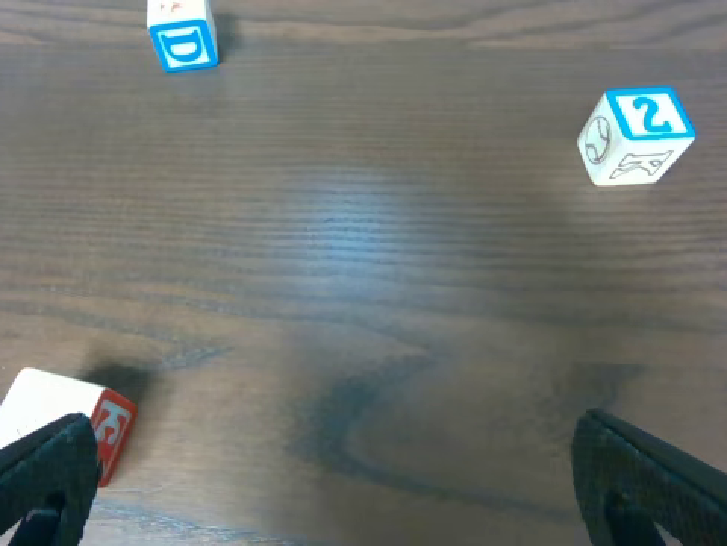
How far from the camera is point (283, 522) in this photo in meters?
0.163

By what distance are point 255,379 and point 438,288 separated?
0.270 feet

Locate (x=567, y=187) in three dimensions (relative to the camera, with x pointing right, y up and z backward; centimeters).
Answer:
(9.3, 3.9, -23.2)

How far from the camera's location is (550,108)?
0.836 ft

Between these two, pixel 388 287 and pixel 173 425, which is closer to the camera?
pixel 173 425

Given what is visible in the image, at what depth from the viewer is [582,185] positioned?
0.763ft

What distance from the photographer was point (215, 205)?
22.2 cm

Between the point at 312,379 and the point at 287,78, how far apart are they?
0.164 m

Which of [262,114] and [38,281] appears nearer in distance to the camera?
[38,281]

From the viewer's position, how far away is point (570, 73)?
26.7 cm

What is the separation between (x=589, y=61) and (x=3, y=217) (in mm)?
307

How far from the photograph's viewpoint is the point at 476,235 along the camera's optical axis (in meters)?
0.218

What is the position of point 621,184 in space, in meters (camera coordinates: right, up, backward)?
(0.117, 0.040, -0.232)

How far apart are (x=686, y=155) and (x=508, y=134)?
0.273 feet

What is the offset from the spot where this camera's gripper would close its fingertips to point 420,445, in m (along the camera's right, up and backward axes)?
(0.027, -0.027, -0.082)

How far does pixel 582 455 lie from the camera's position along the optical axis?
0.093 m

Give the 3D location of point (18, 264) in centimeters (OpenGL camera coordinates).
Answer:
(-15.2, 0.4, -20.4)

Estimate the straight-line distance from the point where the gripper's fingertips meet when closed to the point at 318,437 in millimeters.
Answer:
86

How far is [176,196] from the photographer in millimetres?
223

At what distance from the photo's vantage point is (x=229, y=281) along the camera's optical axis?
0.204m

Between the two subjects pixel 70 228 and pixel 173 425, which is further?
pixel 70 228

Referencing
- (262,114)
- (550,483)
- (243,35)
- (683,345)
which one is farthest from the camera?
(243,35)

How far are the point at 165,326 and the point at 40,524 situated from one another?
118 mm

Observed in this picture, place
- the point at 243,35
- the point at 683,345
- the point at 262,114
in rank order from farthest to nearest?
the point at 243,35 > the point at 262,114 > the point at 683,345

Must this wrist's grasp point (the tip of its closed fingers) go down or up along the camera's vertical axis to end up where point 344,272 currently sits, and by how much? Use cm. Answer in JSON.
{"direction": "up", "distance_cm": 3.5}

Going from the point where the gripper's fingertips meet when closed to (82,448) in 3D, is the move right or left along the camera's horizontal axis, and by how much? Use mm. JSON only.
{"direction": "left", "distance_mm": 46}

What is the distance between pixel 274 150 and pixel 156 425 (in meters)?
0.135
